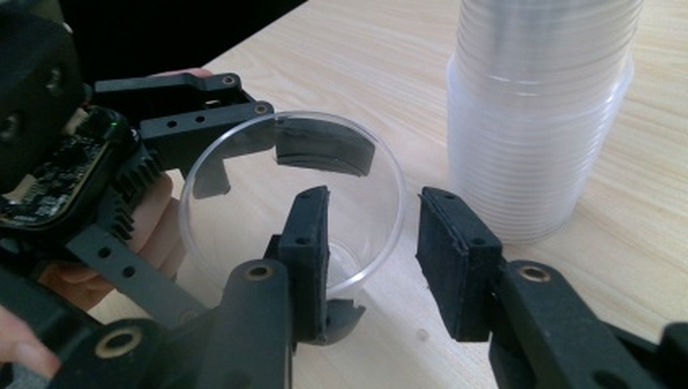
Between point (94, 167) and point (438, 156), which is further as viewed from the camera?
point (438, 156)

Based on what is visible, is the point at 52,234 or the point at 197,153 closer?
the point at 52,234

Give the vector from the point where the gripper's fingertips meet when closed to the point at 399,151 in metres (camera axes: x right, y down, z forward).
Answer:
(0.034, -0.039, 0.154)

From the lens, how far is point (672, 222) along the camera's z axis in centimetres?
18.6

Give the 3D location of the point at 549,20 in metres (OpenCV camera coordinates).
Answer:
(0.066, -0.056, 0.112)

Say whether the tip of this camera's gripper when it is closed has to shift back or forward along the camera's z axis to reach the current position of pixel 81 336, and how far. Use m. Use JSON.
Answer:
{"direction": "back", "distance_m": 0.023}

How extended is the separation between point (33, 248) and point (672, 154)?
310mm

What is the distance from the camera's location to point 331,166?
0.147 metres

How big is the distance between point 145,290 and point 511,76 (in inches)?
5.53

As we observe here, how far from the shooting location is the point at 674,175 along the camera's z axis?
0.201 m

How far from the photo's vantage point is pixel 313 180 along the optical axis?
0.156 metres

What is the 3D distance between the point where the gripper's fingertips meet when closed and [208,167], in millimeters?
63

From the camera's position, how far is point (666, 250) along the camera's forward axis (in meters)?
0.178

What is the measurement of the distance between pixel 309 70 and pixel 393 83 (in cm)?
10.1

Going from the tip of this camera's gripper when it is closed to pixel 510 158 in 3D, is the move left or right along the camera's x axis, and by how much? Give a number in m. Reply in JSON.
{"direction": "right", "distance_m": 0.065}

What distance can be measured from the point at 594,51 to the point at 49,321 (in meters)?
0.178

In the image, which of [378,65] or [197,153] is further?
[378,65]

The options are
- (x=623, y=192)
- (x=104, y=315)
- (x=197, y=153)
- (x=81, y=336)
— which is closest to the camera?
(x=81, y=336)

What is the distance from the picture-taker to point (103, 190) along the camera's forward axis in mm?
115

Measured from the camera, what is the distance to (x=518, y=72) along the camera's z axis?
0.128 meters

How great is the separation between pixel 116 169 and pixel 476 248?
11.9 centimetres

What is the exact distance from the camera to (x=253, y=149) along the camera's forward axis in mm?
138

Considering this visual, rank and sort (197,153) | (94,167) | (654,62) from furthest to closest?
(654,62) → (197,153) → (94,167)

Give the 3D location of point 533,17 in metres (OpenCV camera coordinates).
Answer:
(0.062, -0.058, 0.114)

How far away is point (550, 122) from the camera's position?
0.135 m

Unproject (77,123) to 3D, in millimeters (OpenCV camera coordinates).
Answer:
(-91, -24, 120)

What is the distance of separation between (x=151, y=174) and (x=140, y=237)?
0.082 feet
